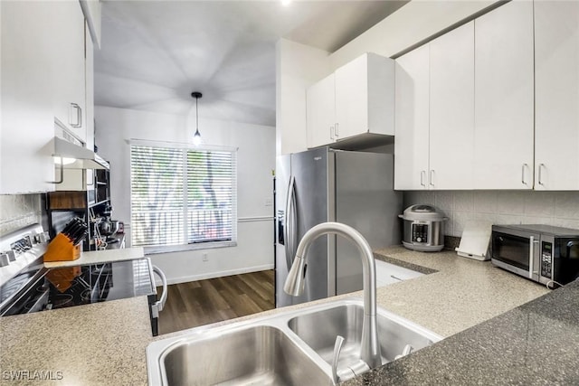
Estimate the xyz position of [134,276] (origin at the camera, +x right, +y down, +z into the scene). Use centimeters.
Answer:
(-83, 44, 142)

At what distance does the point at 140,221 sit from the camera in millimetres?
3881

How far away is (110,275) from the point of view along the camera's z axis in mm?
1439

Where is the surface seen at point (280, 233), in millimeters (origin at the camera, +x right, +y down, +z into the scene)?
(-76, 359, 2348)

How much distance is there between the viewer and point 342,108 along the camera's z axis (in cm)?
213

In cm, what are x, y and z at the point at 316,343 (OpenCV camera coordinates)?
(10, 56, 100)

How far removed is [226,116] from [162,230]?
199 centimetres

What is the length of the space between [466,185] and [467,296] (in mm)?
761

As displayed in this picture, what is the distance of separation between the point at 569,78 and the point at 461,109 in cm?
47

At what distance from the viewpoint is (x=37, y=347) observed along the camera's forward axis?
75cm

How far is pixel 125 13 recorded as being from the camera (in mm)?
1876

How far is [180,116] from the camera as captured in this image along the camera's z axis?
4.05m

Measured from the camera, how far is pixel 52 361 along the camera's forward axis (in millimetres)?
688

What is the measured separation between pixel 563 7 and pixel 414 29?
79 centimetres

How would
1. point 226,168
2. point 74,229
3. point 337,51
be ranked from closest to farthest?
1. point 74,229
2. point 337,51
3. point 226,168

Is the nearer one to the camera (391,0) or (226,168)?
(391,0)

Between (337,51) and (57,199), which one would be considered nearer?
(57,199)

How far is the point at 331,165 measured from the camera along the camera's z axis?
184 centimetres

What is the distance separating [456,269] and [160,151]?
394 cm

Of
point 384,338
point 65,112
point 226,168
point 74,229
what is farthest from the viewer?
point 226,168

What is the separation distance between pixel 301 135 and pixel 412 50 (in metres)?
1.10

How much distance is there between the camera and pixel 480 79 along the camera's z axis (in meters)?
1.54
